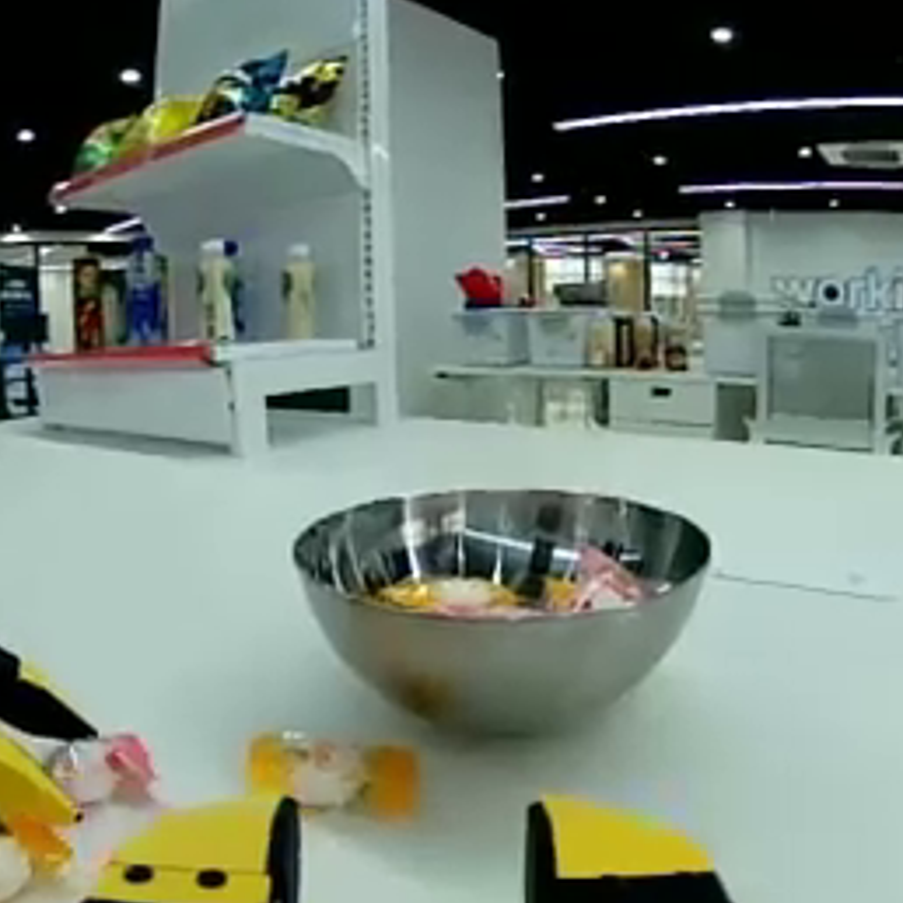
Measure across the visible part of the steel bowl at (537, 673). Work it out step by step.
Actual span: about 15.1 cm
Opposite edges: (316, 612), (687, 612)
Span in the image = 687 - 316 = 371 px
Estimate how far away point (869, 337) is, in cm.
193.7
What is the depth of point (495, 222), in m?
3.700
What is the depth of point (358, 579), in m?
0.394
